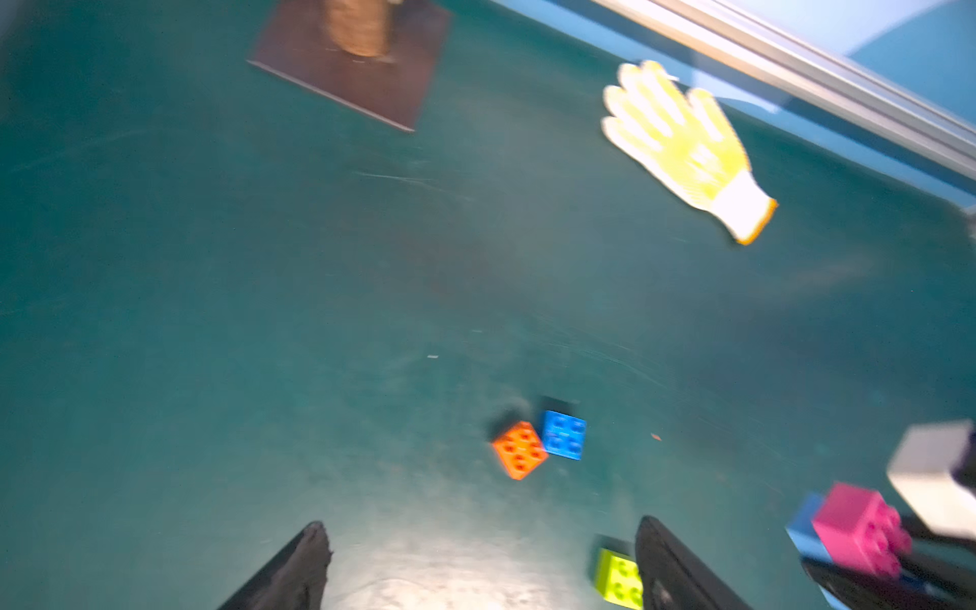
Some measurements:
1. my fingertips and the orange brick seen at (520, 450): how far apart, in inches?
7.4 in
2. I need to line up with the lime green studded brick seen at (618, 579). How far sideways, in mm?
right 109 mm
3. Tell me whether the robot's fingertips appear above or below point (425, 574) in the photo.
above
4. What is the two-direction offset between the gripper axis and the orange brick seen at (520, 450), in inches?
right 1.2 in, down 4.8 in
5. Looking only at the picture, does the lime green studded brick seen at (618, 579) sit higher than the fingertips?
no
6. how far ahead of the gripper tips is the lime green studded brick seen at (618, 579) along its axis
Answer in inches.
3.7 in
